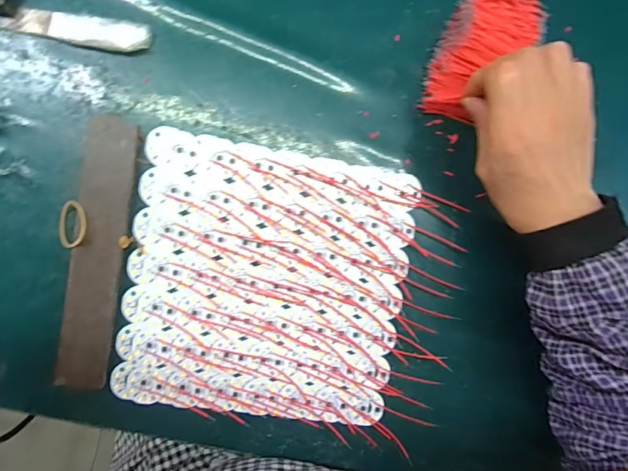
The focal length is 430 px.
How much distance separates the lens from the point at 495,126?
0.320m

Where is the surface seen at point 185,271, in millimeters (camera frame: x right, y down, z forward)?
(-102, 29, 325)

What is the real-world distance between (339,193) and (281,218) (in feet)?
0.171

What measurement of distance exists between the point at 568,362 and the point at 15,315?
422 millimetres

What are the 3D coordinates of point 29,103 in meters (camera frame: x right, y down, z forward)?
(-0.210, -0.097, 0.296)

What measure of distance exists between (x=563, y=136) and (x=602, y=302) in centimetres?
11.7

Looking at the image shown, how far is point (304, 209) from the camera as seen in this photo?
0.348m

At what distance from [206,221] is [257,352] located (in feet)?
0.374

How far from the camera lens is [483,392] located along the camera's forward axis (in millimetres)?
402

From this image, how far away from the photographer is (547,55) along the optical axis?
323 millimetres

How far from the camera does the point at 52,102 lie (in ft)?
0.984

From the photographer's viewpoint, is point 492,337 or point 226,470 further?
point 492,337

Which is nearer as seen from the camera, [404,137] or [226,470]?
[226,470]

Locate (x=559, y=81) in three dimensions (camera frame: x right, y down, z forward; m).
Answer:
(0.161, -0.102, 0.322)

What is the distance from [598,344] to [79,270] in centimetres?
37.8

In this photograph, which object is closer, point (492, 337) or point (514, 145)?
point (514, 145)

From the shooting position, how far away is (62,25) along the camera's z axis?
29.9cm

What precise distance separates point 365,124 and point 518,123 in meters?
0.109

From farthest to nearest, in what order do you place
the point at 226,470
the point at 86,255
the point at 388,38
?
1. the point at 388,38
2. the point at 226,470
3. the point at 86,255

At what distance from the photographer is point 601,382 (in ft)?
1.094

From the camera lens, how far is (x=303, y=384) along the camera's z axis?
0.350 meters

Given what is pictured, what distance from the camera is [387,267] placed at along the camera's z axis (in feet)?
1.207

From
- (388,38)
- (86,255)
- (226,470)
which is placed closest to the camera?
(86,255)
